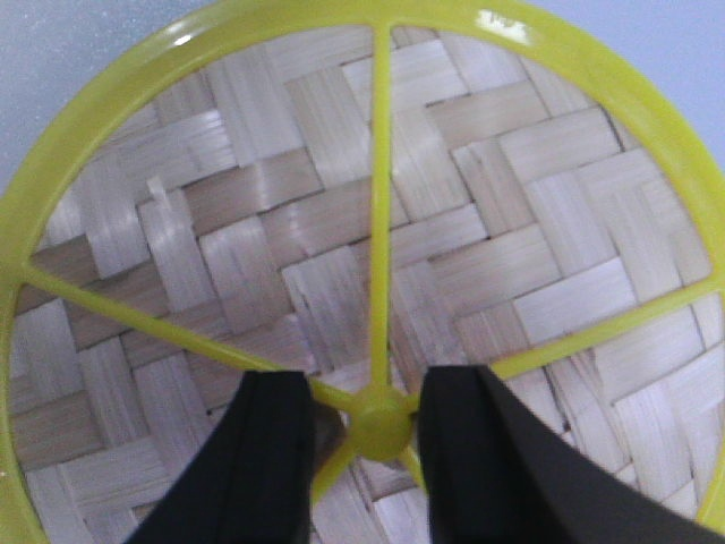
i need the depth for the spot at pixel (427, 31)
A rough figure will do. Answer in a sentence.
Measured from the camera, the spot at pixel (427, 31) is 15 cm away.
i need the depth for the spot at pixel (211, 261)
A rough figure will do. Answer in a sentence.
The camera sees the spot at pixel (211, 261) at a depth of 14 cm.
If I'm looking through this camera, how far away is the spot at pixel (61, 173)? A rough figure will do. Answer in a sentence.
Looking through the camera, the spot at pixel (61, 173) is about 14 cm away.
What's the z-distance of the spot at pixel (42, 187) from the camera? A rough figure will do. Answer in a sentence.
The spot at pixel (42, 187) appears at a camera distance of 14 cm.
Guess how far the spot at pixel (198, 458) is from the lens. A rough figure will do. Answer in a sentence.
From the lens, the spot at pixel (198, 458) is about 9 cm away.
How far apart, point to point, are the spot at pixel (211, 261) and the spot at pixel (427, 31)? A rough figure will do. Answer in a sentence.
The 3D distance between the spot at pixel (211, 261) and the spot at pixel (427, 31) comes to 8 cm.
